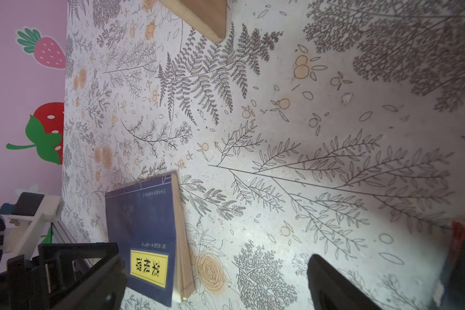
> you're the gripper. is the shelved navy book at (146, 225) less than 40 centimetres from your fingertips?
yes
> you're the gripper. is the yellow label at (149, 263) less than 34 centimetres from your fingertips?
yes
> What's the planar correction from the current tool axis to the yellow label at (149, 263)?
left by 9.0 centimetres, down by 13.1 centimetres
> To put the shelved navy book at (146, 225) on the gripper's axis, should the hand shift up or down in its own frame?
down
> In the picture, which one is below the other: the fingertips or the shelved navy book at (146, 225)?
the fingertips
